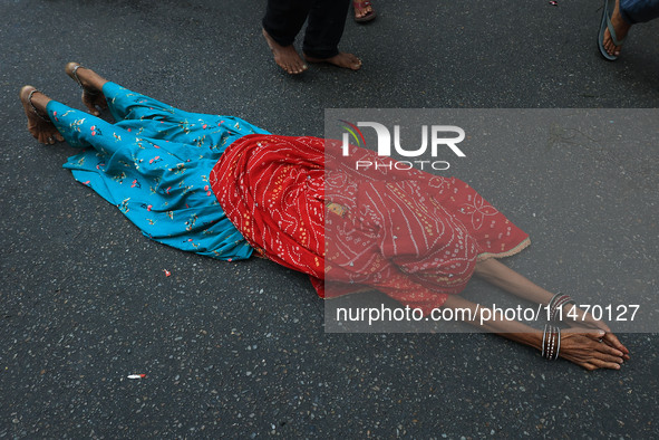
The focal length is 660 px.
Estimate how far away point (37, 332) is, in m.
1.776
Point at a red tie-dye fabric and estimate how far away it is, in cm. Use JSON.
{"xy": [358, 218], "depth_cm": 171.1}
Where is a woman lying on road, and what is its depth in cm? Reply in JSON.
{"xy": [292, 210], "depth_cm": 178.7}
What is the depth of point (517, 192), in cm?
206.0
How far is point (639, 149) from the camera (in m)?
2.160
